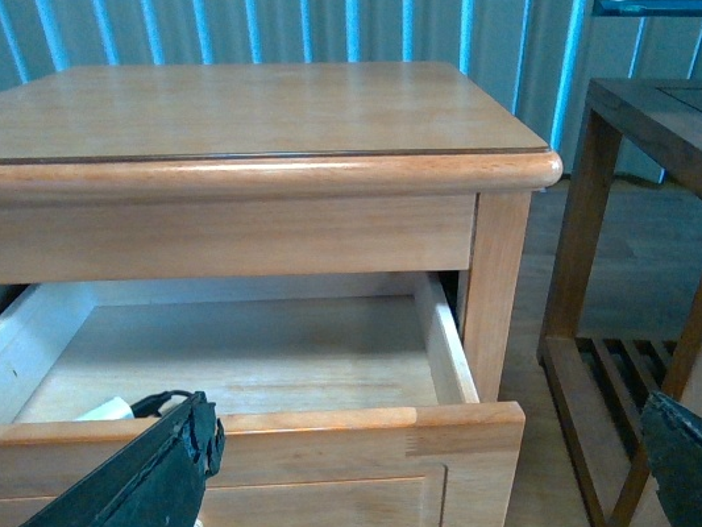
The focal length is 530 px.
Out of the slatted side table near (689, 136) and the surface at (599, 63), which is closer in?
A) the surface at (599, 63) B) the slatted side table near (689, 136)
B
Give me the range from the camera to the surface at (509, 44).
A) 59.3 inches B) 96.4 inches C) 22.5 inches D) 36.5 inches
A
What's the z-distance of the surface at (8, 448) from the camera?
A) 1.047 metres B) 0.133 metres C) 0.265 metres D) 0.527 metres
C
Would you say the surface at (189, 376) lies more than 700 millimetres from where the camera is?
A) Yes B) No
B
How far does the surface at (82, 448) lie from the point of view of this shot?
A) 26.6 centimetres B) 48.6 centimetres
A
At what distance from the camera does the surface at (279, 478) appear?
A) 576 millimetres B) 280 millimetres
B
